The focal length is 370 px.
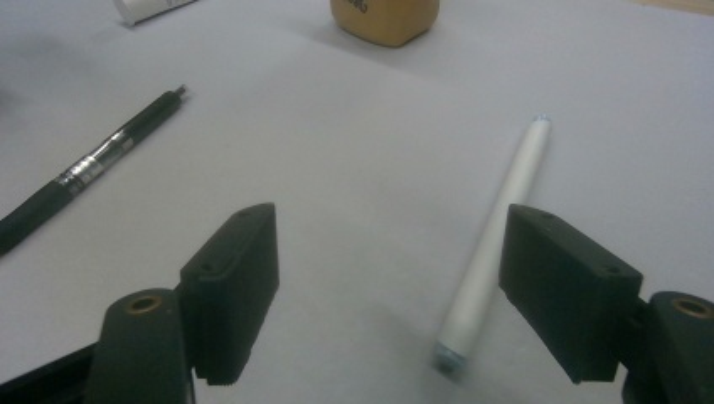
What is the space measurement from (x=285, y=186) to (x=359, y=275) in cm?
6.5

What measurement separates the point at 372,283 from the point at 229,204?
0.276ft

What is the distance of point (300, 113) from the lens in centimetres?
23.0

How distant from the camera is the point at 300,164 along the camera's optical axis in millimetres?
202

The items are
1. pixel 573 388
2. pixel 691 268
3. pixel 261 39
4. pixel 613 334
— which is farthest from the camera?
pixel 261 39

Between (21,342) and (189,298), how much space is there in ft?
0.454

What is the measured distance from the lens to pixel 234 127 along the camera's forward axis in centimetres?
22.5

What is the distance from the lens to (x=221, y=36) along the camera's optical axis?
301 mm

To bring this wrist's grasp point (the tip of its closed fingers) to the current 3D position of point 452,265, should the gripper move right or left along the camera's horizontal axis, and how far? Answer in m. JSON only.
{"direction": "right", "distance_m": 0.033}

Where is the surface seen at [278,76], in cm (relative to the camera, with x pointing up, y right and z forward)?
(8.9, -5.5, 25.9)

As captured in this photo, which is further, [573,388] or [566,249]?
[573,388]

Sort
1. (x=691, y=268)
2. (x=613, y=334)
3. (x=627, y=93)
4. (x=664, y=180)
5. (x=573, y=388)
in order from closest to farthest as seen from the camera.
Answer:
(x=613, y=334)
(x=573, y=388)
(x=691, y=268)
(x=664, y=180)
(x=627, y=93)

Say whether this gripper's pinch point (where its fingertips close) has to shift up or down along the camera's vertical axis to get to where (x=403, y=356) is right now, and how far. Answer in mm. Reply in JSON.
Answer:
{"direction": "down", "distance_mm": 51}

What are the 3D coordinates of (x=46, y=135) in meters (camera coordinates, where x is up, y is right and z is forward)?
(0.042, -0.194, 0.227)

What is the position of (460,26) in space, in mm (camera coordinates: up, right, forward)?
(143, 85, 297)

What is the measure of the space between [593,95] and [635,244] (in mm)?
116

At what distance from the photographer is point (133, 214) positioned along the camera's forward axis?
0.605 feet

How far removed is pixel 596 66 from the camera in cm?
25.3

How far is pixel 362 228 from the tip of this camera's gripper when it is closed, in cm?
6.2

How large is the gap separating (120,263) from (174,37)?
21.8 cm

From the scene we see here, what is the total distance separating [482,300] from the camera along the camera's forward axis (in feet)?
0.478

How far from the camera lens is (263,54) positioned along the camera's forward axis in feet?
0.914

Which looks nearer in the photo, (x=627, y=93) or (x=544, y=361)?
(x=544, y=361)

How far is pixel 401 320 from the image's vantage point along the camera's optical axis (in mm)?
145

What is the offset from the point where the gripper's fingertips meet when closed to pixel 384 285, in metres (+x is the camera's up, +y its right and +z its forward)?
(-0.029, 0.003, 0.042)

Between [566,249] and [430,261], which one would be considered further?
[430,261]
